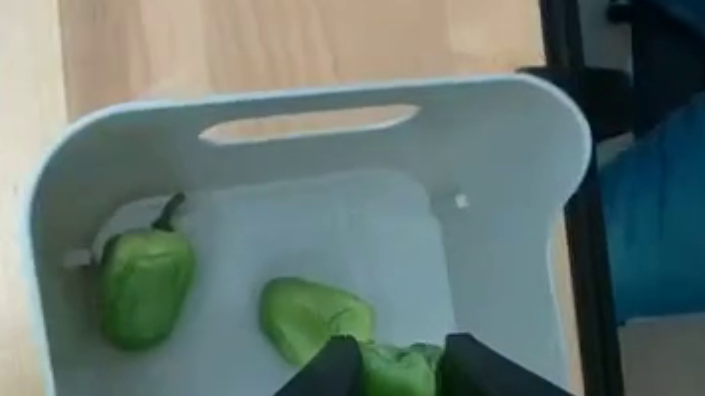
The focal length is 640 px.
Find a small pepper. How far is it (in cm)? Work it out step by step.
Pixel: (143, 284)
Endpoints: (98, 271), (195, 271)
Size in the image = 195 − 98 = 97 px
Actual size ≈ 2.8 cm
Depth = focal length × actual size ÷ size in the image = 640 × 2.8 ÷ 97 = 18.5 cm
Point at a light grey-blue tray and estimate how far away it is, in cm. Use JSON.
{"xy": [502, 165], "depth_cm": 19.0}
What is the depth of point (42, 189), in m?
0.127
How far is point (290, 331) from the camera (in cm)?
19.7
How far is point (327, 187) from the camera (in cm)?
22.3
